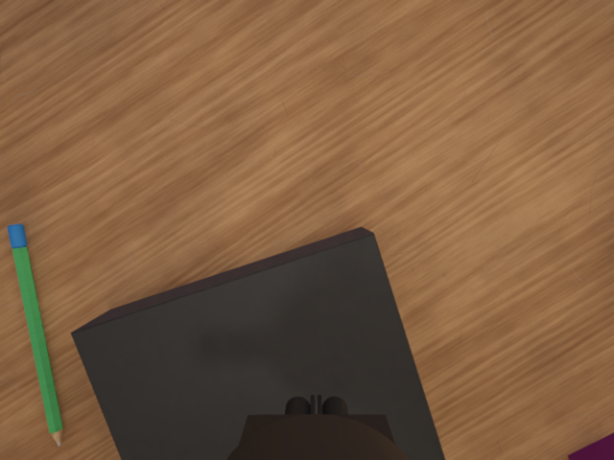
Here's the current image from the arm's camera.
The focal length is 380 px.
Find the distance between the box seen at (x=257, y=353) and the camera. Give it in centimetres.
20.1 cm
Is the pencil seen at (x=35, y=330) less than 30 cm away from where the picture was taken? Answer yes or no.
yes
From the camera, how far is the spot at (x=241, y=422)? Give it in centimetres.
20.4 cm
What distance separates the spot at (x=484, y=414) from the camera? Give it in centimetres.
25.2 cm
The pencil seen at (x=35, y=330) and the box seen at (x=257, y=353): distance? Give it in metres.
0.145 m
